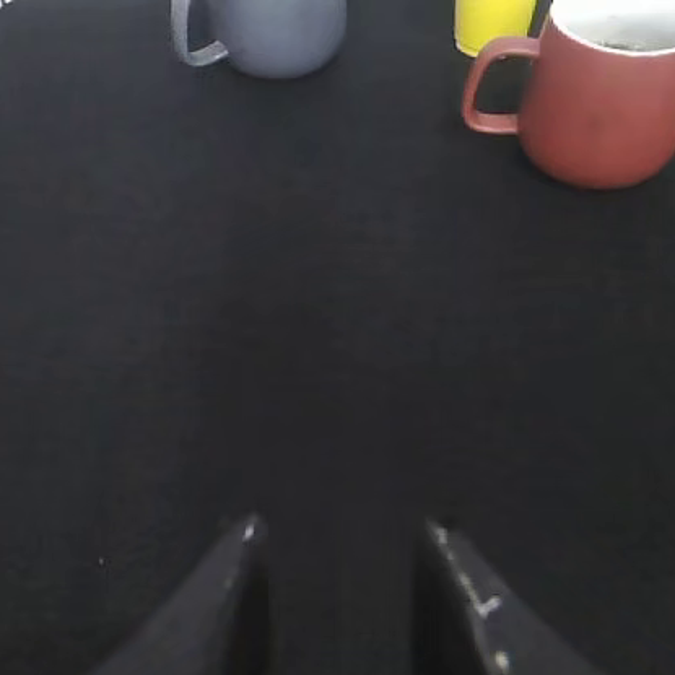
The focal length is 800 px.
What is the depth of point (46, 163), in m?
0.464
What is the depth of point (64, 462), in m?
0.329
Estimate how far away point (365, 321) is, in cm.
37.7
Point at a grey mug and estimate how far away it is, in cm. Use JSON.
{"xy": [274, 30], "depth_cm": 49.6}
